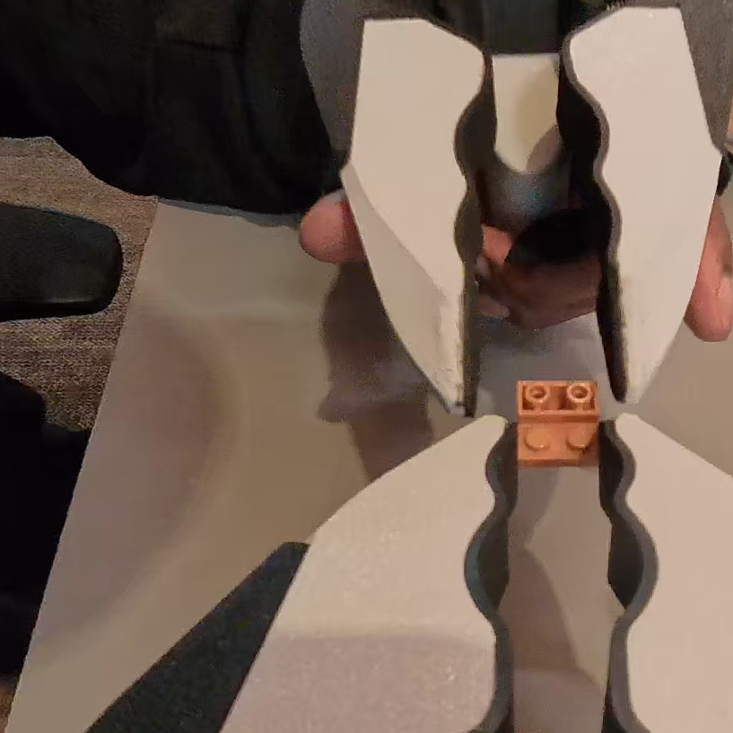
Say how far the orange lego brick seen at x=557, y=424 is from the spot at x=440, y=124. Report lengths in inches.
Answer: 2.6 inches
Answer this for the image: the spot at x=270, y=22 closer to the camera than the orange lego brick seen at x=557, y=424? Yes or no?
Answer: No
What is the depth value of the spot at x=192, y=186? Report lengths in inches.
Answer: 13.6 inches
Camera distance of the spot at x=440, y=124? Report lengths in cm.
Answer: 15.7 centimetres
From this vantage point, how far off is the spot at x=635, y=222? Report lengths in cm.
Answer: 13.3 centimetres
